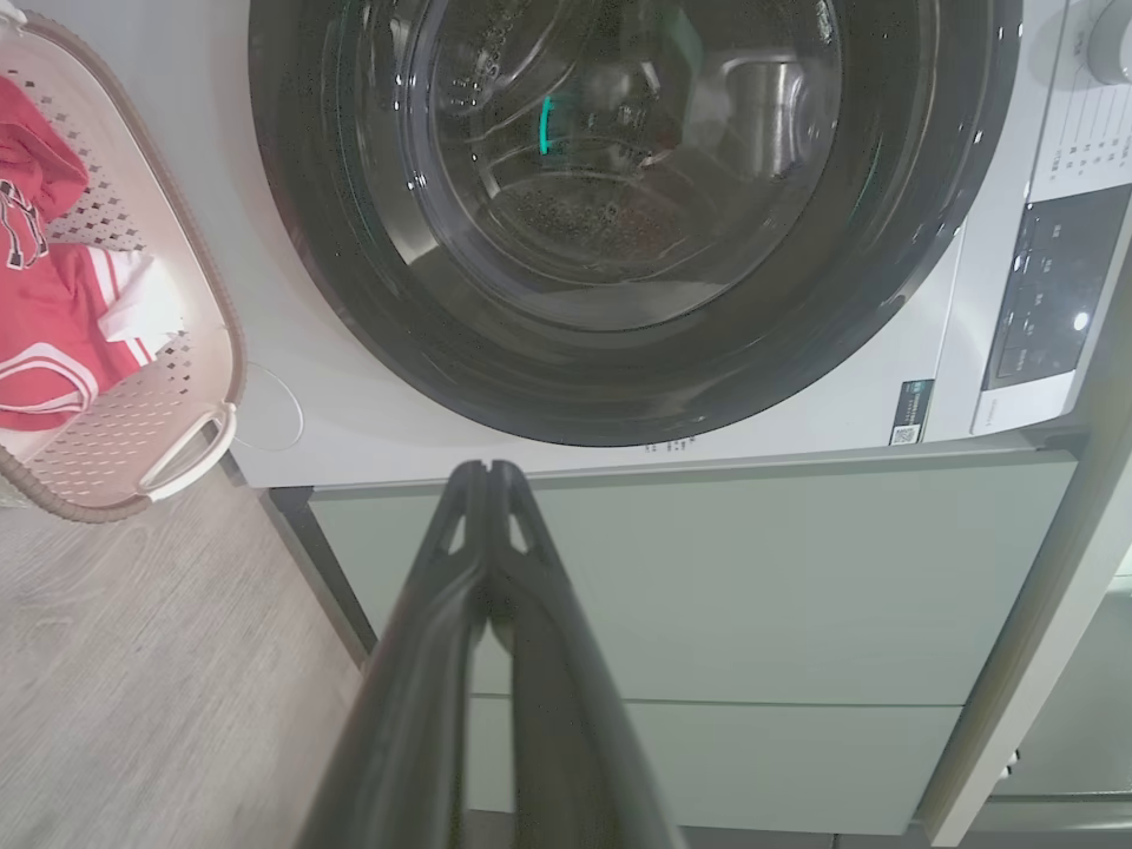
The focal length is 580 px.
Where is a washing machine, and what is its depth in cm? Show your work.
Position in the image: (675, 231)
Opposite edges: (265, 242), (1123, 242)
Apparent size = 1123 - 265 = 858 px
Actual size ≈ 70.4 cm
Distance from the camera = focal length * actual size / apparent size = 580 * 70.4 / 858 = 47.6 cm
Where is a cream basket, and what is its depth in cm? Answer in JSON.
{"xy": [124, 455], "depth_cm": 45.3}
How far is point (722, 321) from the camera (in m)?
0.471
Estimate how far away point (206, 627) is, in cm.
66.6
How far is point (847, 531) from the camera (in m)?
0.614
